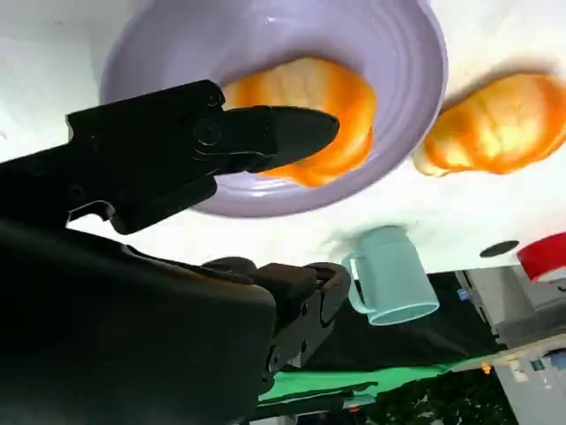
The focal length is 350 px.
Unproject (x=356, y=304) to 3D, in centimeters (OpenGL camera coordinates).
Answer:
(7.8, -9.4, -36.9)

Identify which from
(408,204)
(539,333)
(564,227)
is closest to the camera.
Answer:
(408,204)

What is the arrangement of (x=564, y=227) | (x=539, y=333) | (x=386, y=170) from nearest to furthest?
(x=386, y=170) < (x=564, y=227) < (x=539, y=333)

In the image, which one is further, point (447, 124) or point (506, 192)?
point (506, 192)

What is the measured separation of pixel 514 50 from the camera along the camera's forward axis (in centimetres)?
21.4

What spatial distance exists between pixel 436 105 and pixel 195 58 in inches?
5.53

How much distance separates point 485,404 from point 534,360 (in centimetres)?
182.0

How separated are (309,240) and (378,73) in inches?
8.87

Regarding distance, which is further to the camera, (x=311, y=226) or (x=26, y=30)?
(x=311, y=226)

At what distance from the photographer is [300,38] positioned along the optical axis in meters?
0.180

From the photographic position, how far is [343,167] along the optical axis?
0.689 ft

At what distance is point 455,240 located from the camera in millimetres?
470

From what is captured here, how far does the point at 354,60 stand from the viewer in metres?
0.195

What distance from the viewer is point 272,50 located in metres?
0.183

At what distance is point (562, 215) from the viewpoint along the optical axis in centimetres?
45.6

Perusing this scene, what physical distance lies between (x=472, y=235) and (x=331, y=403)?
980 mm

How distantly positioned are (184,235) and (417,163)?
22.3cm

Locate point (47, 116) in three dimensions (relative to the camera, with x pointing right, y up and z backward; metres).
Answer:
(-0.139, 0.058, -0.201)

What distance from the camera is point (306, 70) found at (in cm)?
17.9

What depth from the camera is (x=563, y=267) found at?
0.506 metres

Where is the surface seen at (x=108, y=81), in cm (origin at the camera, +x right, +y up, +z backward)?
(-8.5, 6.6, -16.7)

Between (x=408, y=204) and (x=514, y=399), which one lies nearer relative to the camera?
(x=408, y=204)

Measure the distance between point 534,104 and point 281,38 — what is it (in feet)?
0.533
